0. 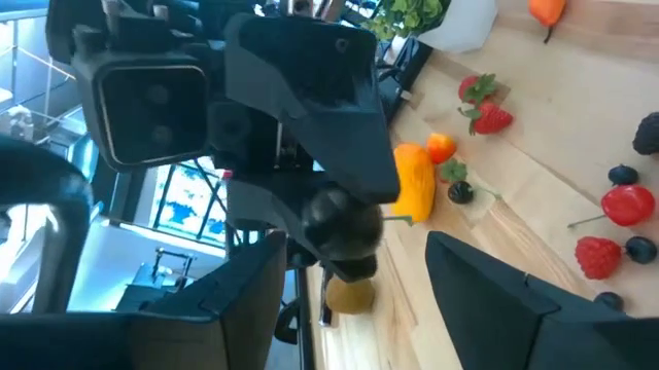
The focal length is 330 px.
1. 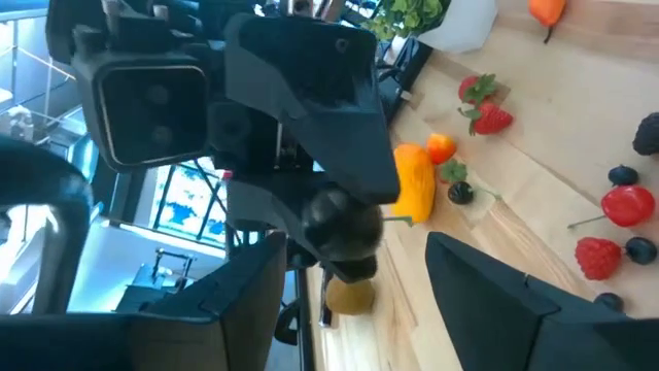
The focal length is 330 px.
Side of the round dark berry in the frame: right.
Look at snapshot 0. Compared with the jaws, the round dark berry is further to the right in the image.
